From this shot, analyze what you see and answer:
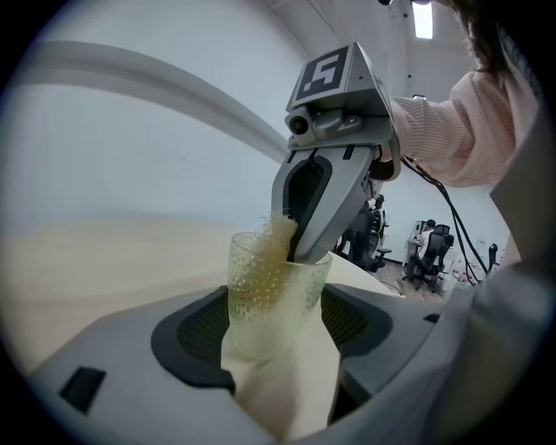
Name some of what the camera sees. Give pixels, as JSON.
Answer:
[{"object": "yellowish mesh scrubber", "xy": [275, 237]}, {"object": "pale green dimpled glass cup", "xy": [270, 295]}]

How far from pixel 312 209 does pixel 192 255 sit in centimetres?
26.8

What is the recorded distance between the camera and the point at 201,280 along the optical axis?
0.572ft

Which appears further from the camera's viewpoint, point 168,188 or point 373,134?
point 168,188

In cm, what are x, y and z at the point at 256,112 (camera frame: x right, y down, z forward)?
(-13.2, -69.8, 69.9)

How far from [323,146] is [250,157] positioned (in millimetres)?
924

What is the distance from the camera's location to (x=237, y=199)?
0.905 m

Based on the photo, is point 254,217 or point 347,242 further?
point 347,242

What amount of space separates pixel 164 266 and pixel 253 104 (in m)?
0.950

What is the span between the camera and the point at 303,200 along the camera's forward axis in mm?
142

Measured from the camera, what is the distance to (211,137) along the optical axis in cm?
66.0

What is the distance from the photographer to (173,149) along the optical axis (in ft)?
1.707

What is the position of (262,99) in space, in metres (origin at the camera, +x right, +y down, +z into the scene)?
(-0.098, -0.832, 0.705)

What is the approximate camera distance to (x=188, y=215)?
661 millimetres

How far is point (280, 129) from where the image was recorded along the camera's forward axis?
2.947 ft

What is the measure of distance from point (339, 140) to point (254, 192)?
0.948 metres

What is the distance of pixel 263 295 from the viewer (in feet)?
0.260

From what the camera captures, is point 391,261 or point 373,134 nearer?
point 373,134
